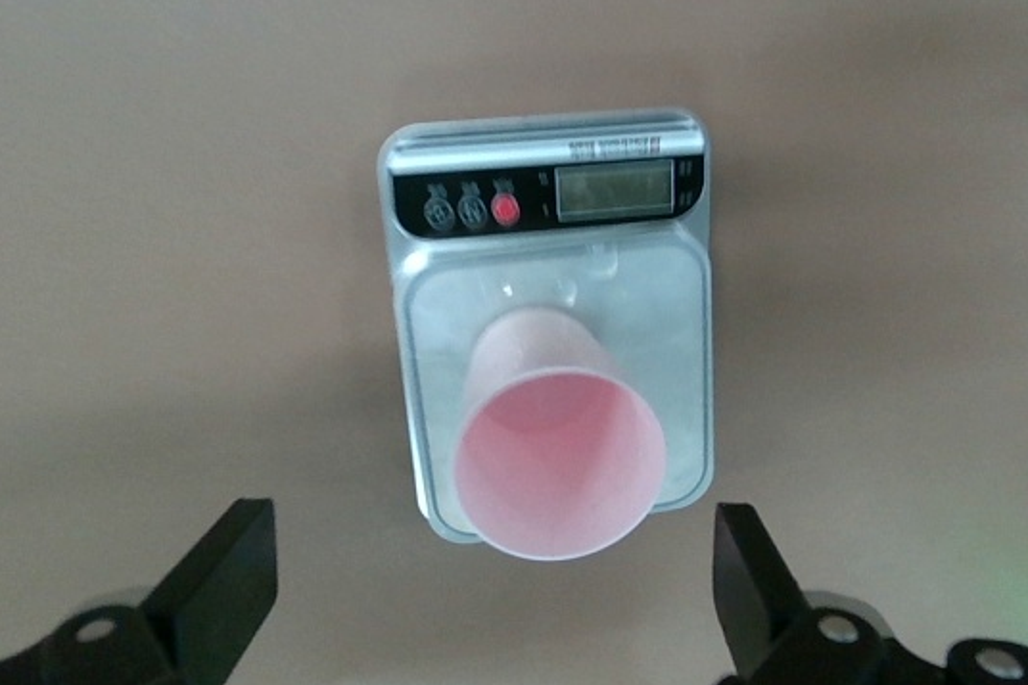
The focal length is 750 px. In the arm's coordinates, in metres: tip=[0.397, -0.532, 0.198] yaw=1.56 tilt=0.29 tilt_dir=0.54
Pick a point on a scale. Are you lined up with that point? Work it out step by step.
Scale: pixel (570, 215)
Spot straight below the gripper: (458, 253)
Error right in the picture ≈ 0.050 m
Error up in the picture ≈ 0.013 m
Picture right, in the arm's axes = (cos(yaw), sin(yaw)) = (cos(1.56), sin(1.56)) = (0.011, 1.000)
Picture up, in the arm's axes = (-sin(yaw), cos(yaw)) = (-1.000, 0.011)
Move = error right × picture right + error up × picture up = 0.050 × (0.011, 1.000) + 0.013 × (-1.000, 0.011) = (-0.012, 0.050) m
Target = tip + move = (0.397, -0.532) + (-0.012, 0.050) = (0.385, -0.482) m
Length of the move = √((-0.012)² + 0.050²) = 0.051 m
Lined up (within 0.02 m)? 0.051 ≥ 0.02, so no
